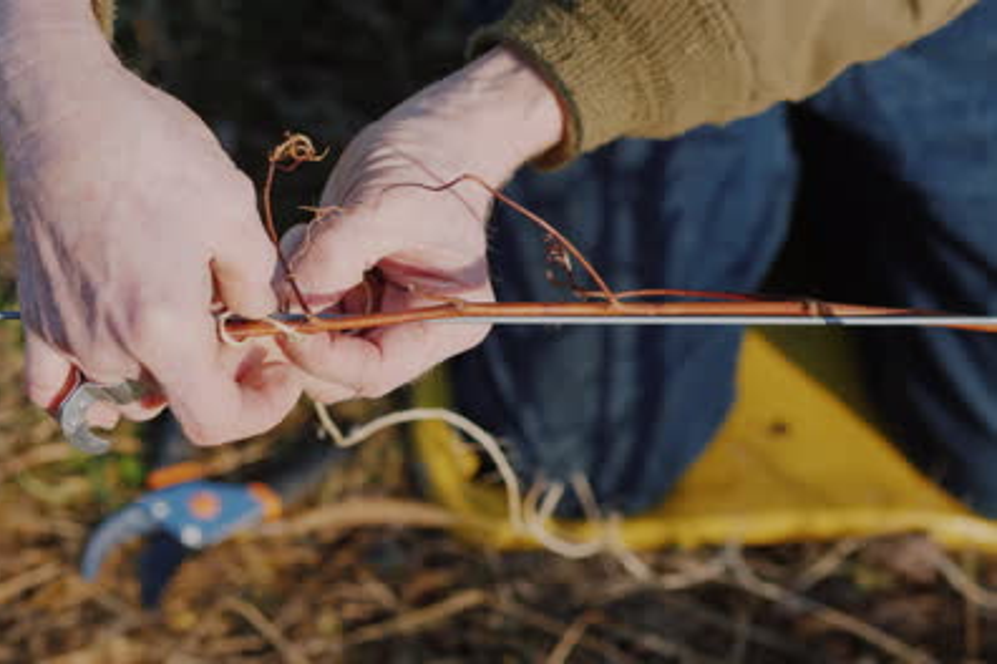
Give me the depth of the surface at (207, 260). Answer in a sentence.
The camera sees the surface at (207, 260) at a depth of 58.5 cm.
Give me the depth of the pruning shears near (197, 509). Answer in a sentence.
The camera sees the pruning shears near (197, 509) at a depth of 89.9 cm.
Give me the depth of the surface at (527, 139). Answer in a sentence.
The camera sees the surface at (527, 139) at a depth of 67.5 cm.
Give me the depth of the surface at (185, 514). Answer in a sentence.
The camera sees the surface at (185, 514) at a depth of 89.5 cm.
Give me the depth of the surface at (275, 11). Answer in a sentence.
The camera sees the surface at (275, 11) at a depth of 122.6 cm.
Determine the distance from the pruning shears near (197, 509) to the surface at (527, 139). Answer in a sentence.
distance from the pruning shears near (197, 509) to the surface at (527, 139) is roughly 34.7 cm
